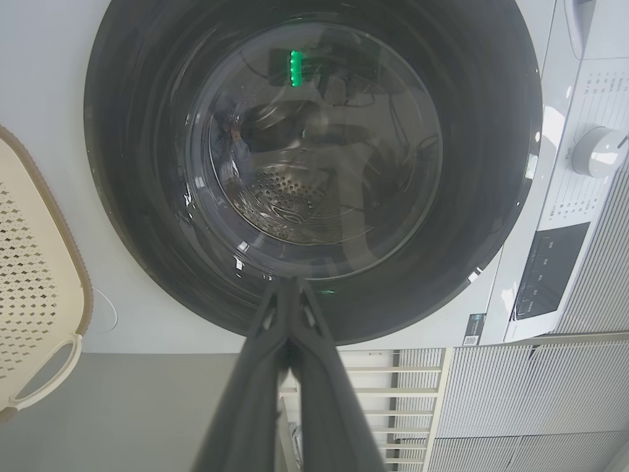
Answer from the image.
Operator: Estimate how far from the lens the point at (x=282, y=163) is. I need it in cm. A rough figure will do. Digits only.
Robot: 42
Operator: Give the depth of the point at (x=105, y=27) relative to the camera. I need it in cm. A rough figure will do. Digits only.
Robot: 30
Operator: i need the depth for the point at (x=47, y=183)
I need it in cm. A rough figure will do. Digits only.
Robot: 40
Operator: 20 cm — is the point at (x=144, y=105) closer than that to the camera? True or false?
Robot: False
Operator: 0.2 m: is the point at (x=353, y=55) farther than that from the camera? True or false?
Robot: True
